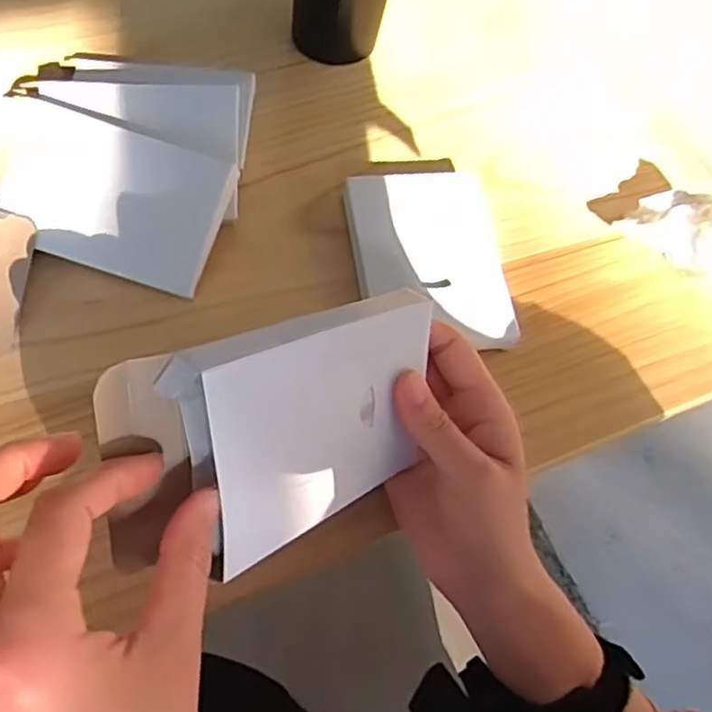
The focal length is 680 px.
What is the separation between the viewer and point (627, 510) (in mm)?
770

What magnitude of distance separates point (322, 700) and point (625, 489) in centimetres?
40.2

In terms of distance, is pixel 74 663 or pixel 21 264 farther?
pixel 21 264

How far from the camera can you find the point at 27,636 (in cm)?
17.4

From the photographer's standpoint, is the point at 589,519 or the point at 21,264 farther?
the point at 589,519

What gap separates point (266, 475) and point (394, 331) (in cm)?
8.4

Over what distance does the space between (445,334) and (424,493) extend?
8.0 centimetres

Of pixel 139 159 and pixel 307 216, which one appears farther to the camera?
pixel 307 216

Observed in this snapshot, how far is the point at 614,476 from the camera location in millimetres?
769

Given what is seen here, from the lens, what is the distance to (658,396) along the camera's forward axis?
430mm

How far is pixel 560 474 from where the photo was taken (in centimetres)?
87.0

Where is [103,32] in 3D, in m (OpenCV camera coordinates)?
(-0.194, -0.249, 0.501)

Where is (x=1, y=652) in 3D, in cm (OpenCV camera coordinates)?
(-9.1, 7.6, 17.1)

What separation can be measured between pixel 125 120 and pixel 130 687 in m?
0.333

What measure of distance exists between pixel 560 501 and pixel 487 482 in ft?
2.058

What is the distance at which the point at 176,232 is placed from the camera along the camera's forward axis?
393 mm

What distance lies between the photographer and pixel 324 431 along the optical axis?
0.284 meters

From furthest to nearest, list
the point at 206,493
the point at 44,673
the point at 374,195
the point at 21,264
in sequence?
the point at 374,195
the point at 21,264
the point at 206,493
the point at 44,673

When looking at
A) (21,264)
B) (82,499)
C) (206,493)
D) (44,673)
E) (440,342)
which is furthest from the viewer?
(21,264)

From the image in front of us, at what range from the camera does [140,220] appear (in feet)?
1.279

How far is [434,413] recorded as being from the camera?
0.315 meters

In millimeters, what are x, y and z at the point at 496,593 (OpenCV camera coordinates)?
(65, 111, 332)

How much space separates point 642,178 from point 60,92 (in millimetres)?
405
